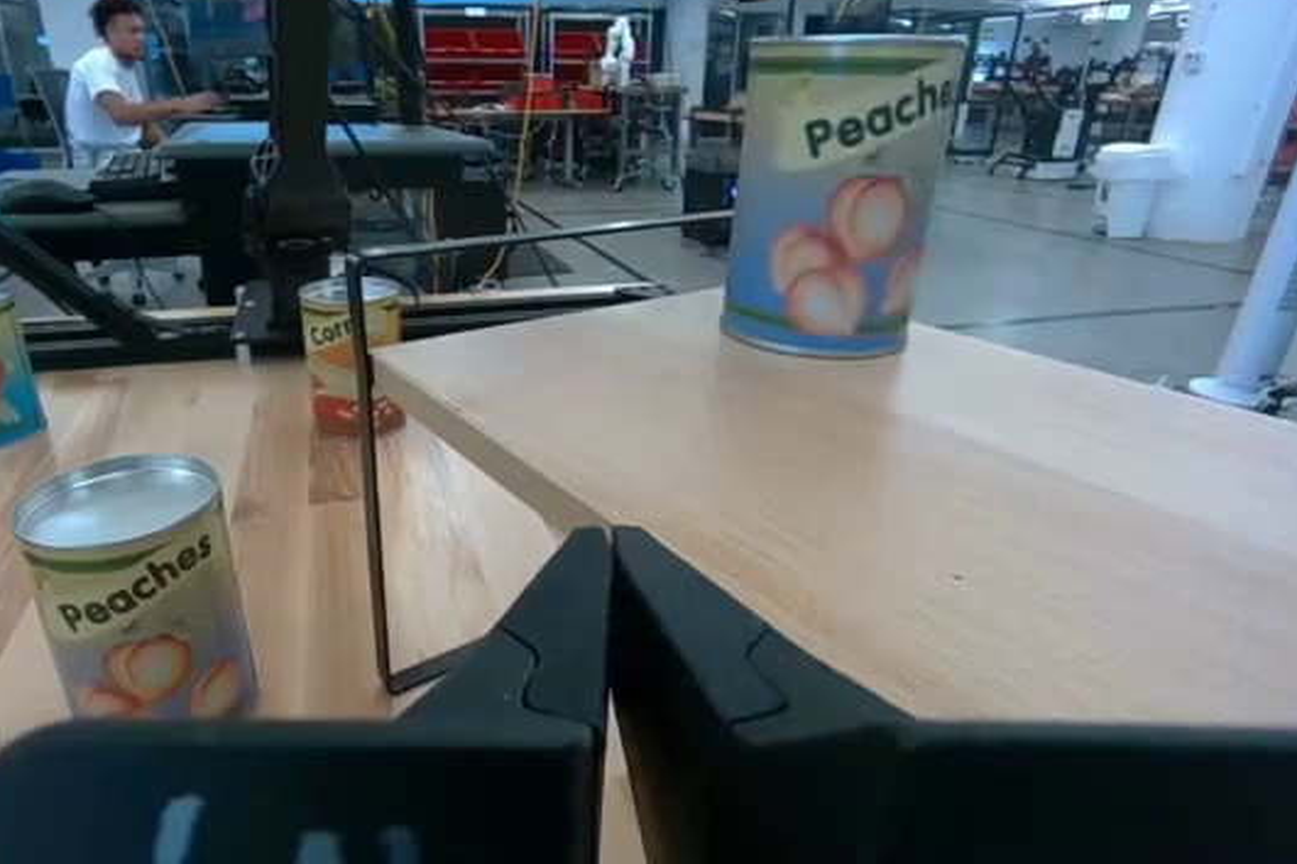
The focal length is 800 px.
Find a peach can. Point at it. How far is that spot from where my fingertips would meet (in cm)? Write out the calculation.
Where the fingertips would meet: pixel (614, 569), depth ≈ 10.9 cm
Peach can: pixel (843, 189), depth ≈ 24.2 cm
Forward = object depth - fingertip depth = 24.2 - 10.9 = 13.3 cm
Right of the fingertips ≈ 8.3 cm
Down from the fingertips ≈ -9.3 cm
Total distance = √(forward² + right² + down²) = √(13.3² + 8.3² + (-9.3)²) = 18.2 cm
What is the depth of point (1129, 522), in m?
0.17
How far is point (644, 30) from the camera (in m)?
4.62
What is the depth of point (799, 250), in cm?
25.6
